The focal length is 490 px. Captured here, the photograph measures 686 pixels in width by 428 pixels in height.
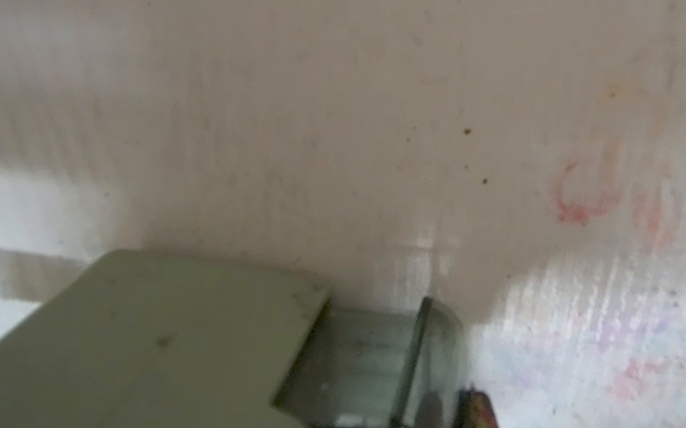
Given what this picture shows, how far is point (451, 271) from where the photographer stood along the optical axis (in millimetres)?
111

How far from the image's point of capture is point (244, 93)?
0.328 feet

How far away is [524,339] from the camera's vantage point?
115 mm

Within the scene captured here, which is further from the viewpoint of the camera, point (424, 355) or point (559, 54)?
point (424, 355)

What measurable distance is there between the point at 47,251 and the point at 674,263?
14.1 centimetres

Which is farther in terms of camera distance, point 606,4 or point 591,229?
point 591,229

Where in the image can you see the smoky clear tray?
(385,362)

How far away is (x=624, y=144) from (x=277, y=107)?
0.223 feet

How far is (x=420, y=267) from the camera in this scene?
11.2cm

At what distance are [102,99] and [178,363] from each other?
0.05 m

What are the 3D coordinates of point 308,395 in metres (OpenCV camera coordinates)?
(-0.005, 0.028, 0.091)

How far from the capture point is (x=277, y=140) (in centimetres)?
10.4

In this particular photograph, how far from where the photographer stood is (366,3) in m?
0.09

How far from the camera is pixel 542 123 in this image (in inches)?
3.44

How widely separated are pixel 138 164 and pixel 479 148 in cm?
7.2

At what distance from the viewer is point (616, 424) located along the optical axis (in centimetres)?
12.0

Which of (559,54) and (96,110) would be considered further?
(96,110)

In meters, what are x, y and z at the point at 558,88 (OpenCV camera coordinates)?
(0.040, -0.022, 0.083)
